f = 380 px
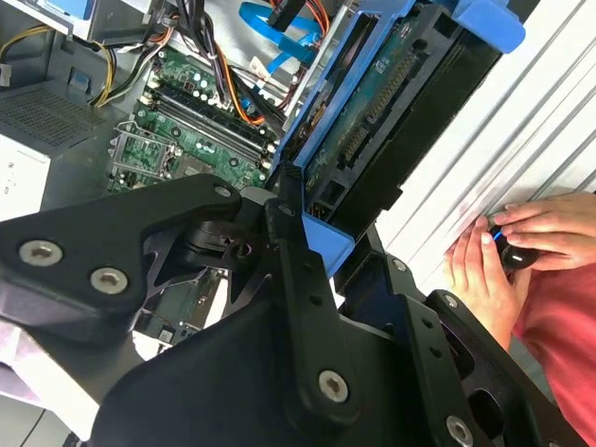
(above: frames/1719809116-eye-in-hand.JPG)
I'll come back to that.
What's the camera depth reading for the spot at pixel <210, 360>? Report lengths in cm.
6.6 centimetres or so.
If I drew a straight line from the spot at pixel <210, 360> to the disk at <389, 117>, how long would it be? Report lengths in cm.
Roughly 8.6 centimetres in a straight line.
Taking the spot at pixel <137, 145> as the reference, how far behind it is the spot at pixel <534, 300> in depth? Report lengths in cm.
Roughly 21.7 centimetres farther from the camera.
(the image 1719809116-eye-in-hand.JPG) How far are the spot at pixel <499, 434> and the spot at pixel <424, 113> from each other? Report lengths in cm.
It's about 8.7 centimetres.
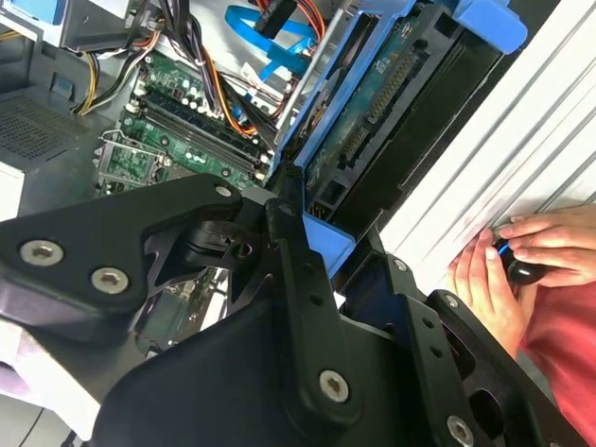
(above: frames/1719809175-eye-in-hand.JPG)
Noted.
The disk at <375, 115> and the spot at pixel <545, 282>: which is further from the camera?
Farther: the spot at pixel <545, 282>
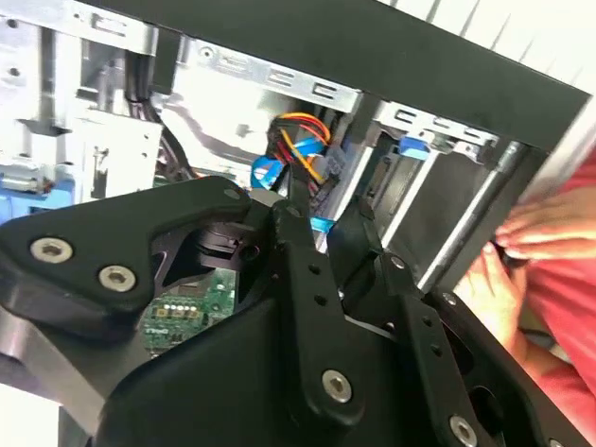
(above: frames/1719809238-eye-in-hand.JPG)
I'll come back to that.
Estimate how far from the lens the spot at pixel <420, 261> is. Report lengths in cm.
Maybe 30.1 centimetres.
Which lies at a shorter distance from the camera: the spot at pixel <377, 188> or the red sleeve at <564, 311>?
Pretty sure it's the spot at pixel <377, 188>.
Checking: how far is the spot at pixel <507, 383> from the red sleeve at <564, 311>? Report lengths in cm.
Close to 74.2 centimetres.
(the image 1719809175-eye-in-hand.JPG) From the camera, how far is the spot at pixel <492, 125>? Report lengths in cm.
40.9 centimetres or so.
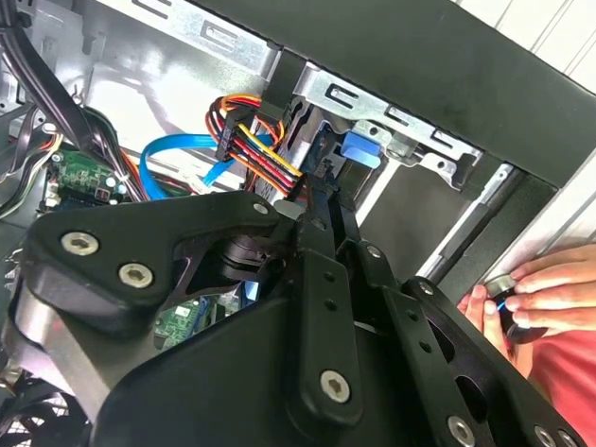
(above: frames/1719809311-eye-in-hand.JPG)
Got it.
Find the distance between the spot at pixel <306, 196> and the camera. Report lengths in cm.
It's 14.2 centimetres away.
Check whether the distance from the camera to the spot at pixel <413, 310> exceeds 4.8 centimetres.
yes
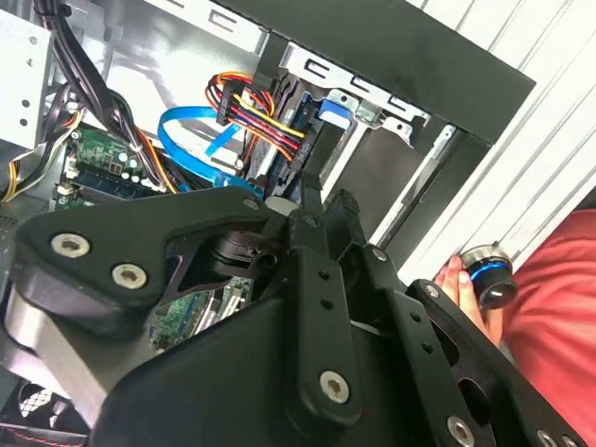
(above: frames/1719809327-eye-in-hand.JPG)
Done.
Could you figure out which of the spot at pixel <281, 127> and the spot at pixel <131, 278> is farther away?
The spot at pixel <281, 127>, it's more distant.
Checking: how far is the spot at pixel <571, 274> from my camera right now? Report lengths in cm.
Around 58.2 centimetres.
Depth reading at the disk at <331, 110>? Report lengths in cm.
Somewhere near 19.7 centimetres.
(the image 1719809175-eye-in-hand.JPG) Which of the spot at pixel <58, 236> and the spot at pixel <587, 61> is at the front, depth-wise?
the spot at pixel <58, 236>
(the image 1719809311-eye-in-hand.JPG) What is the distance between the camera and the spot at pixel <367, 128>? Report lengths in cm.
That's 15.4 centimetres.
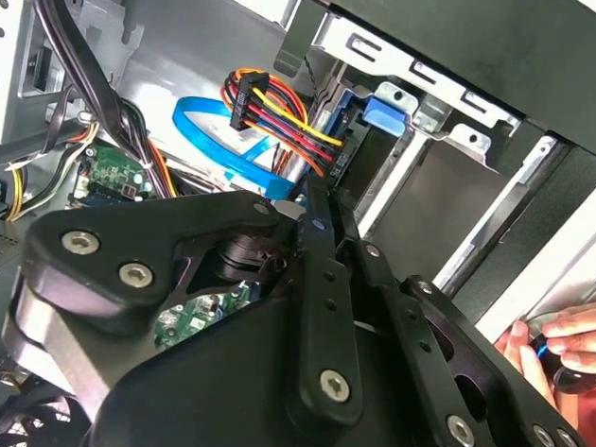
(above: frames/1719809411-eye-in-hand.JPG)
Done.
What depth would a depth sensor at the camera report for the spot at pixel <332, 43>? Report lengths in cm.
Close to 12.9 centimetres.
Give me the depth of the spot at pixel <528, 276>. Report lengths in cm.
That's 36.3 centimetres.
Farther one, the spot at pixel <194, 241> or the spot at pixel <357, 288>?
The spot at pixel <357, 288>, I'd say.
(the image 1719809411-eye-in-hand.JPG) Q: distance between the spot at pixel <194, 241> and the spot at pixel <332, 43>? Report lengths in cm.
I get 8.6 centimetres.
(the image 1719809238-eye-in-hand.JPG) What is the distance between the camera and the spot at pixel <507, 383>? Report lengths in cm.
About 9.1 centimetres.
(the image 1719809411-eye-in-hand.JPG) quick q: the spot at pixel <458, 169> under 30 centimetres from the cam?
yes
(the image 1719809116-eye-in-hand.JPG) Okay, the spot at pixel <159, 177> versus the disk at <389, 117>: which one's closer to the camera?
That's the disk at <389, 117>.
